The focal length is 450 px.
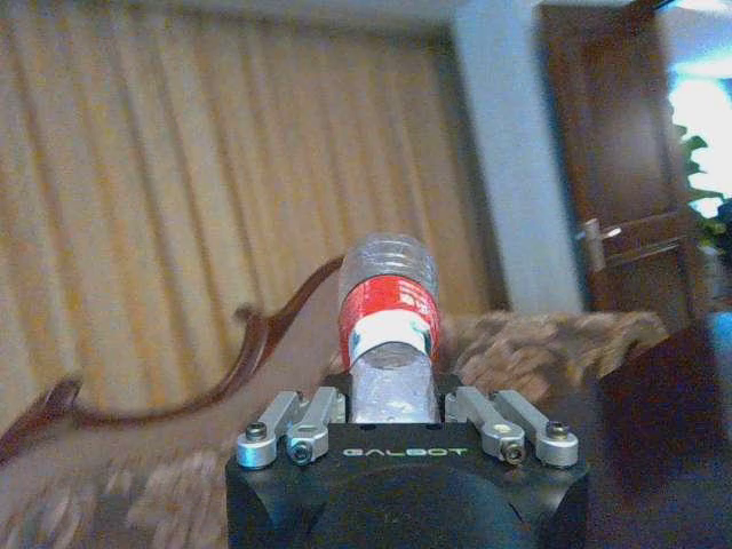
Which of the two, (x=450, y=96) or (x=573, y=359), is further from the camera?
(x=450, y=96)

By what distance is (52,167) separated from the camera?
158.6 centimetres

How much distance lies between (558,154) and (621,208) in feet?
1.35

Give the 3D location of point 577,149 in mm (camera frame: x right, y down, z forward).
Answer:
(903, -569, 1942)

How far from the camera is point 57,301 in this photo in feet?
5.11

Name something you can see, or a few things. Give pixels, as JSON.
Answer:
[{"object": "bottle", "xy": [389, 315]}]

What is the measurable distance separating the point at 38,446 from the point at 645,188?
251.2cm

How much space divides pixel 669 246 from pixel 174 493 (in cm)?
230.8

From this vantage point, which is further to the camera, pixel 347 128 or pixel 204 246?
pixel 347 128

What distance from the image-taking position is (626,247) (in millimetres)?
2041

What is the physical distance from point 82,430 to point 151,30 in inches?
60.78

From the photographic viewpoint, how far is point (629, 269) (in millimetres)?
2057

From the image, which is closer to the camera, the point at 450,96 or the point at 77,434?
the point at 77,434

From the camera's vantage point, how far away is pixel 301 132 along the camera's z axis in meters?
2.16

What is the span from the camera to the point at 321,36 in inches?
89.30

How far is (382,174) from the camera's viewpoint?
2.38 metres

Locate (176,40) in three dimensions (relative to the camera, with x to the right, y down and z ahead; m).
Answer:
(-0.795, -0.994, 1.848)

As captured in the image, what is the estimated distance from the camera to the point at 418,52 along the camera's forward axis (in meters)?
2.58
